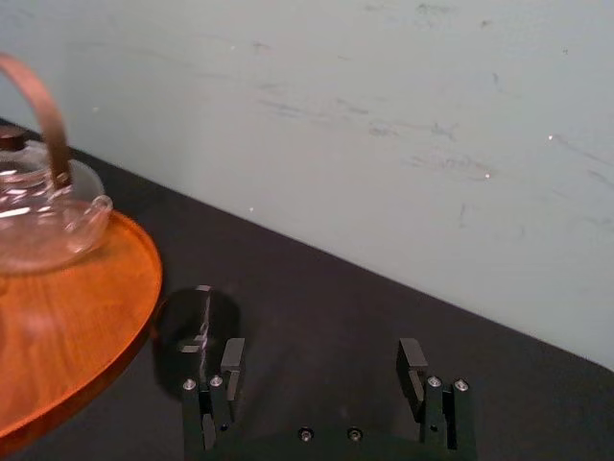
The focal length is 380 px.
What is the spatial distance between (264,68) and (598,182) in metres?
0.36

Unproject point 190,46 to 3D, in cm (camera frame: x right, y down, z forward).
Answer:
(-14.8, -23.6, 46.7)

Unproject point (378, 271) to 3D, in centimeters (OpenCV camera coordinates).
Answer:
(8.8, 4.5, 48.3)

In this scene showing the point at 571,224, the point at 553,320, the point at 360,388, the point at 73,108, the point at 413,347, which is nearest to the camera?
the point at 413,347

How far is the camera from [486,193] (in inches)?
15.35

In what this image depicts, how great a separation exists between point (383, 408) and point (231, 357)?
0.20 m

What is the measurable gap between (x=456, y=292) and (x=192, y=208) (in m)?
0.36

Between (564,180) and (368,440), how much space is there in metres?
0.34

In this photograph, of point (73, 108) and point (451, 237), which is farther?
point (73, 108)

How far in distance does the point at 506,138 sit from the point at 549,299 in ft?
0.60

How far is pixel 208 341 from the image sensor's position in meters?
0.33

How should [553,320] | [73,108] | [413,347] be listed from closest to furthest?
[413,347], [553,320], [73,108]

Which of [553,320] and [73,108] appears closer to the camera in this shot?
[553,320]

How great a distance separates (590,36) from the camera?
307 millimetres

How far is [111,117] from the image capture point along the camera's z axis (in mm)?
571

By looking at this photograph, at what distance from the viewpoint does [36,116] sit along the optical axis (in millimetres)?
302

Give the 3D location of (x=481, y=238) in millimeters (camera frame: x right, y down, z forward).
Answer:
(188, 3, 411)

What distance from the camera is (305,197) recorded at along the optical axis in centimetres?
48.3

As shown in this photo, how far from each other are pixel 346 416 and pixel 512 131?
0.980 ft

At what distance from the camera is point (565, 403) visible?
0.35 m

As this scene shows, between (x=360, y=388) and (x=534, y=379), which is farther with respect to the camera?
(x=534, y=379)

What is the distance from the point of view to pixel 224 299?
0.31 m

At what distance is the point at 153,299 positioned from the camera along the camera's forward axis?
357mm
